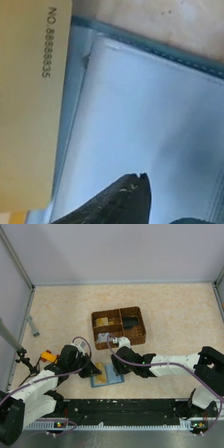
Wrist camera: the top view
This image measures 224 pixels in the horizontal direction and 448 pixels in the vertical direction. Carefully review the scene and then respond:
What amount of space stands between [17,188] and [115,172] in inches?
1.47

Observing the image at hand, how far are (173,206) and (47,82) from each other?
6.2 cm

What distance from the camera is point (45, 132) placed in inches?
7.05

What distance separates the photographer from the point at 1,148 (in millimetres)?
178

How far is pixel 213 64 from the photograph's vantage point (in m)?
0.159

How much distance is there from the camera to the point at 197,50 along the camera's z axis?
0.540ft

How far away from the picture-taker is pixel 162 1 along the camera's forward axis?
0.551ft

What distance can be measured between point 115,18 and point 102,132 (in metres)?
0.043

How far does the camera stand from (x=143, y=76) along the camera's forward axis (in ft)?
0.529

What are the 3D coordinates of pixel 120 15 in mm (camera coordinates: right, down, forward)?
(4, -36, 176)

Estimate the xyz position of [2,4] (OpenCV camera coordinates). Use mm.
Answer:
(-34, -35, 163)

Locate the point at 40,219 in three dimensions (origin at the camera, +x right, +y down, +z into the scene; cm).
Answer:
(-2.7, 4.3, 19.6)

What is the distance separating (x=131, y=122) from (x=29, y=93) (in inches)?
1.45

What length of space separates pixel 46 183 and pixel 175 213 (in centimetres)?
5.1

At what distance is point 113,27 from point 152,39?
0.052ft

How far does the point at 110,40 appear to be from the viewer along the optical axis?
16.8 cm

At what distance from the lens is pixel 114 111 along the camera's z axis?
0.168 meters

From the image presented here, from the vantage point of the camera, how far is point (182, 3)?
165mm
